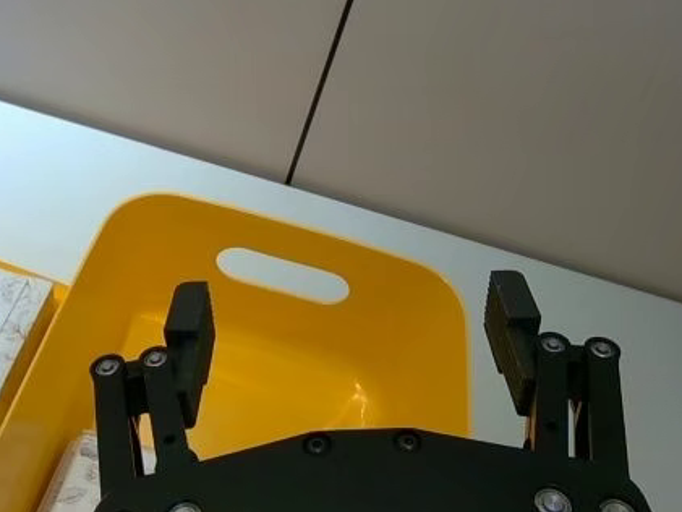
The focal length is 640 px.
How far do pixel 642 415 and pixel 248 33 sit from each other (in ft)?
1.428

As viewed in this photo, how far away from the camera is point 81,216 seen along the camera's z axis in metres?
0.459

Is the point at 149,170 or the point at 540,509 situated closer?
the point at 540,509

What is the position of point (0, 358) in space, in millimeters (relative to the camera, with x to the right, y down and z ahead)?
(-150, 45, 278)

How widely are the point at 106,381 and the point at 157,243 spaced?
22.3 cm

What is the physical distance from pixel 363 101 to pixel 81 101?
22.3 centimetres

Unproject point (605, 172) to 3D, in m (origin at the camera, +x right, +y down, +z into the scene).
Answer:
(0.206, -0.066, 0.498)

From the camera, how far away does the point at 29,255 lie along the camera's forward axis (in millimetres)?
430

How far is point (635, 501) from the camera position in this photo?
0.366 ft

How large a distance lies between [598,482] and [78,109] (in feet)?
1.602

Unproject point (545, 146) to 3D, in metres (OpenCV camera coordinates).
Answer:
(0.154, -0.083, 0.482)

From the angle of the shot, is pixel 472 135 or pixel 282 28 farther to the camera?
pixel 472 135

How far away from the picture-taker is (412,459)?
119 mm

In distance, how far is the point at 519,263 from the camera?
1.917ft

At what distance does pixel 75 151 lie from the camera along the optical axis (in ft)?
1.600

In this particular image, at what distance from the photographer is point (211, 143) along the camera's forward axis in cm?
51.4

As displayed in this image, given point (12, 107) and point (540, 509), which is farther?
point (12, 107)

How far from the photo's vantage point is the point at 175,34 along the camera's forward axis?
0.430 meters

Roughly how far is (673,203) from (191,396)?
0.482 m

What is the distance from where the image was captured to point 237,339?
0.441 m

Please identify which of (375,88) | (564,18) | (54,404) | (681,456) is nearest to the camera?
(54,404)

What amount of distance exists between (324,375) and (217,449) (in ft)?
0.300

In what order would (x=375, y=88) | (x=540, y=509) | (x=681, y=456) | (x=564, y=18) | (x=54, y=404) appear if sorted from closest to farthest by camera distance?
(x=540, y=509) → (x=54, y=404) → (x=564, y=18) → (x=375, y=88) → (x=681, y=456)
